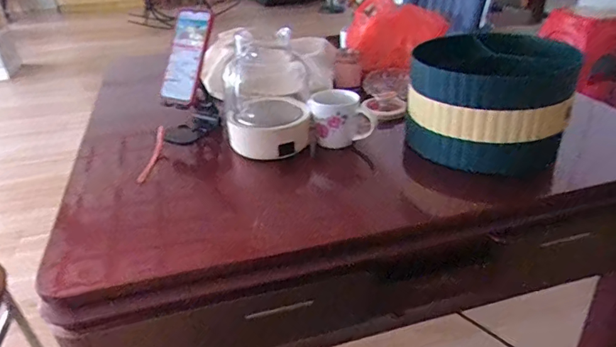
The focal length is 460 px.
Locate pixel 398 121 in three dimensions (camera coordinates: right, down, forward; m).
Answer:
(0.146, -0.084, 0.743)

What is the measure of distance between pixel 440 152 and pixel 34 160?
205.8 centimetres

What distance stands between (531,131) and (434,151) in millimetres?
149

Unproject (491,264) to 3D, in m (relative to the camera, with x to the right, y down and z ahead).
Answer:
(0.262, 0.130, 0.660)

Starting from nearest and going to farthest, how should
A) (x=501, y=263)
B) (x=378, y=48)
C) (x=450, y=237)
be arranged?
(x=450, y=237) < (x=501, y=263) < (x=378, y=48)

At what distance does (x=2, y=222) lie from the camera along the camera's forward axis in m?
1.727

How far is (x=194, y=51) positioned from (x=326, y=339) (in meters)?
0.503

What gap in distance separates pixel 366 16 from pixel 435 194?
1.690 ft

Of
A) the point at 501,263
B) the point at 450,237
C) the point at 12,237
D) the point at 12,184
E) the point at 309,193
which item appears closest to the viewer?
the point at 450,237

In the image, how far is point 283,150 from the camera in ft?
2.363

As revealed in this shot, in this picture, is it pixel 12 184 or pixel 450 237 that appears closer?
pixel 450 237

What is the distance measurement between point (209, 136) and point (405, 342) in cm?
77.9

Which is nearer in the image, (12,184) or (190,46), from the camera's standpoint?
(190,46)

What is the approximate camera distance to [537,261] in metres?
0.682

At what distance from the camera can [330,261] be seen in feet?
1.871

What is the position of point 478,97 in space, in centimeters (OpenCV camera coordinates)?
(25.3, -11.3, 68.3)

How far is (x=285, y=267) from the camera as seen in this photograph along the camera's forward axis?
0.554 metres

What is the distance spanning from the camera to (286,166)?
2.643 feet

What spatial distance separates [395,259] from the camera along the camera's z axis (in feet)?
1.967

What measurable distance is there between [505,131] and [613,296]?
0.387 metres

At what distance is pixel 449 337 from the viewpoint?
3.954 ft

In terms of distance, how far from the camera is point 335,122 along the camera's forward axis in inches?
28.95

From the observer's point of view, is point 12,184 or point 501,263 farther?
point 12,184
